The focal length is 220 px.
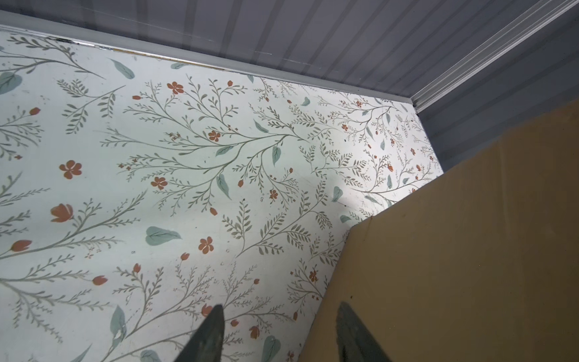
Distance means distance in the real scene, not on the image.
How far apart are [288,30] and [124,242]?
364 millimetres

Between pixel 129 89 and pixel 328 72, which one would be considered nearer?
pixel 129 89

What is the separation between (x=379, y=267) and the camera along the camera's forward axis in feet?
0.724

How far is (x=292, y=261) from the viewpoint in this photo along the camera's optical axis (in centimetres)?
28.5

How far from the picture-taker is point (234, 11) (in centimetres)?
31.9

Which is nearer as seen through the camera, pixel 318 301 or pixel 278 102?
pixel 318 301

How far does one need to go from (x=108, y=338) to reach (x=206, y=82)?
29.1 centimetres

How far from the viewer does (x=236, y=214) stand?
26.9 cm

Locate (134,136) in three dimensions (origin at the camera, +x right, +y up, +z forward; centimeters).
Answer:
(-17.2, 4.6, 24.1)

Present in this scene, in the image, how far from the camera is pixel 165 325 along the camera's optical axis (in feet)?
0.643

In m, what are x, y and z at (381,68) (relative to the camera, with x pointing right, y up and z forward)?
(0.211, 0.241, 0.533)

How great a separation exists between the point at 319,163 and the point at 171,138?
22.2 centimetres

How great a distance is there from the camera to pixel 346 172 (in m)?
0.400

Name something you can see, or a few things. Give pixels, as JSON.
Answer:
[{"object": "cardboard", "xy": [461, 265]}]

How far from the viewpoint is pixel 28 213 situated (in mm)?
176

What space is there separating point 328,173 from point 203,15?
0.925 ft

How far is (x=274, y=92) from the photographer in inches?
14.92

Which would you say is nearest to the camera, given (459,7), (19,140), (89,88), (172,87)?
(19,140)
